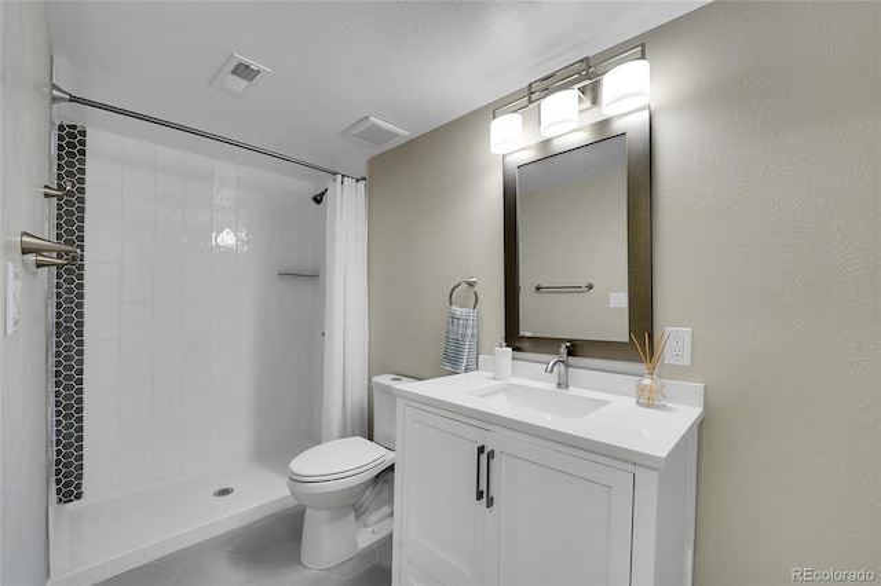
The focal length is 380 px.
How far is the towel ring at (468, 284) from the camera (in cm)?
192.9
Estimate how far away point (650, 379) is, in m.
1.26
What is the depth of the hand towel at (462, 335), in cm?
185.0
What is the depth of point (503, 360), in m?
1.65
